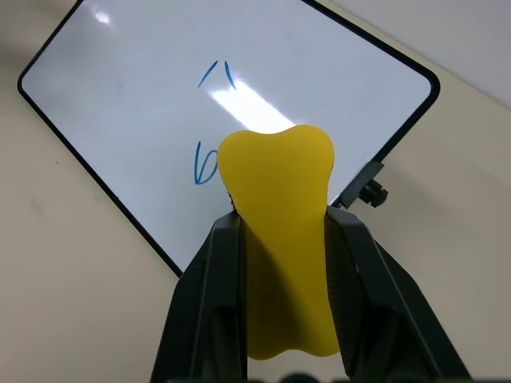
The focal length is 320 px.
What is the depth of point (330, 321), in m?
0.09
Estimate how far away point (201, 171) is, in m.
0.21
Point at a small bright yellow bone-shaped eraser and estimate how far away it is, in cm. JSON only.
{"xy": [275, 175], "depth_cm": 9.4}
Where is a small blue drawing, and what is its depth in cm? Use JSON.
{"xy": [200, 181], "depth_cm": 21.3}
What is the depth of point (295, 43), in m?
0.20
